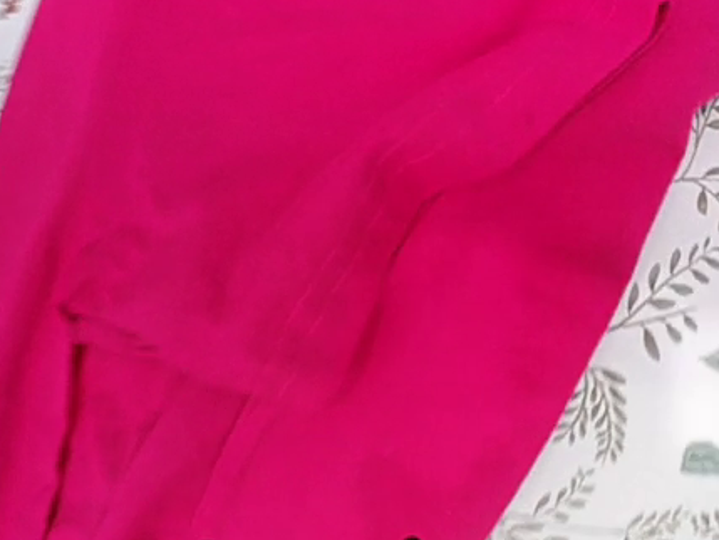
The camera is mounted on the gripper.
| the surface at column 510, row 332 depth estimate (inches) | 6.4 |
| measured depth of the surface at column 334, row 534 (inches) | 6.8 |
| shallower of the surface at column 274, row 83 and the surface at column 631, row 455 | surface at column 631, row 455 |
